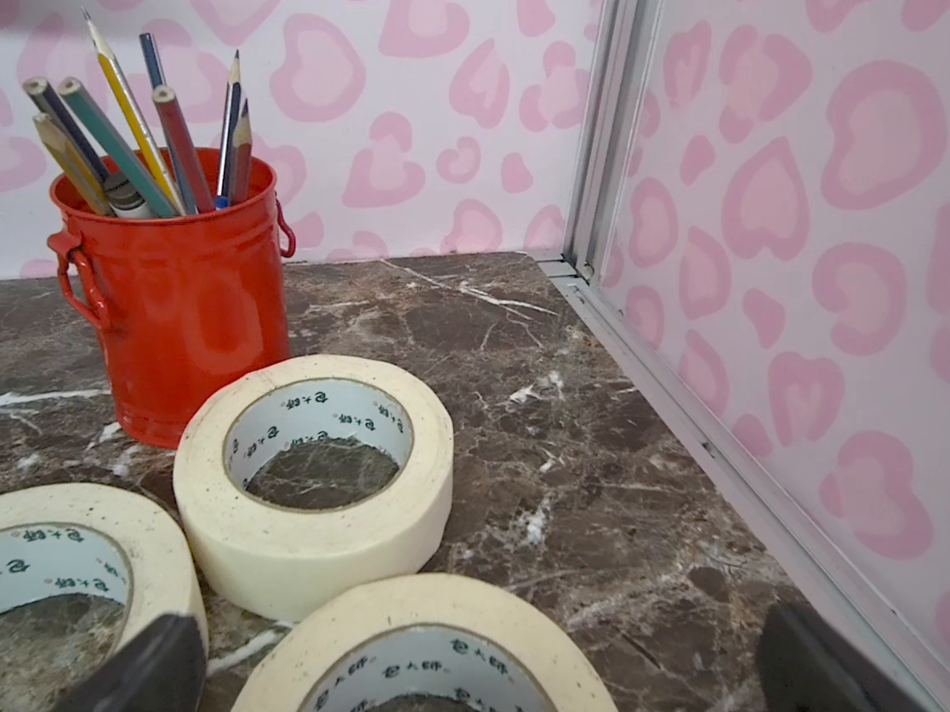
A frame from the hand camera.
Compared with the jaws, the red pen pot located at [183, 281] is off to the left.
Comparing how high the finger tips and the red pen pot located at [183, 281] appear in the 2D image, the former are lower.
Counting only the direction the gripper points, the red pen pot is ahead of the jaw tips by 16.1 centimeters.
